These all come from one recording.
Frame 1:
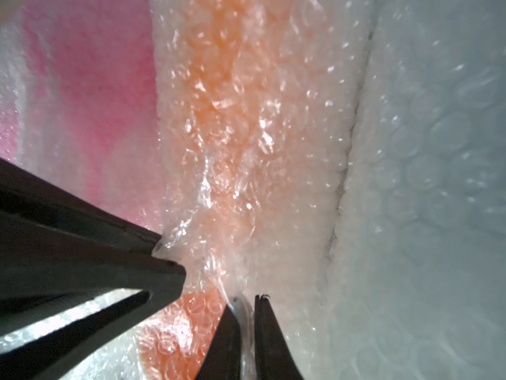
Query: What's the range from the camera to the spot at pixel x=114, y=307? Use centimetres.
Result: 8.2 centimeters from the camera.
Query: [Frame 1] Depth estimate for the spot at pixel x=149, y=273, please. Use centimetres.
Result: Its depth is about 8.5 centimeters.
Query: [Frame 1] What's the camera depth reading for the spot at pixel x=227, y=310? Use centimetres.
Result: That's 8.3 centimeters.
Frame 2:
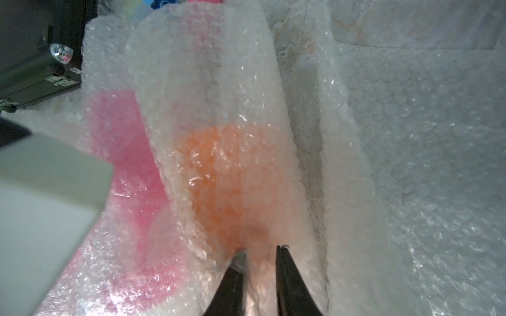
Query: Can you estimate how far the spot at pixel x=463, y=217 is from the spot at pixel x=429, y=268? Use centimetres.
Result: Just about 4.1 centimeters.
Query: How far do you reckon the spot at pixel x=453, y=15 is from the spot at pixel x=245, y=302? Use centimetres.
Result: Roughly 24.1 centimeters.
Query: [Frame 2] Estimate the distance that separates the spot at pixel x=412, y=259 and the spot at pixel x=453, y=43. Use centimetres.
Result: 15.9 centimeters or so.
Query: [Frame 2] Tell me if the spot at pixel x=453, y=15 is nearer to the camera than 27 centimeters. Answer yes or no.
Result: Yes
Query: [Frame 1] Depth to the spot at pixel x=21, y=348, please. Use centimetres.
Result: 6.6 centimeters or so.
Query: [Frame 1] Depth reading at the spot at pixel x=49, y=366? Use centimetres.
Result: I'd estimate 6.3 centimeters.
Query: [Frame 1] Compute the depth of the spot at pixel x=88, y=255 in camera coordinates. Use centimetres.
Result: Somewhere near 6.6 centimeters.
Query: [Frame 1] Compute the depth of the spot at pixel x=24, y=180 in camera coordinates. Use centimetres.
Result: 6.6 centimeters, roughly.
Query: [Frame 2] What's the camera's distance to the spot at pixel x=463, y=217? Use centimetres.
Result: 12.5 centimeters from the camera.
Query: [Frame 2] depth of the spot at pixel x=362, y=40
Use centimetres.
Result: The depth is 15.8 centimeters.
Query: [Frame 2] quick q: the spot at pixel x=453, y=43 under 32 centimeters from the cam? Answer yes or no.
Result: Yes
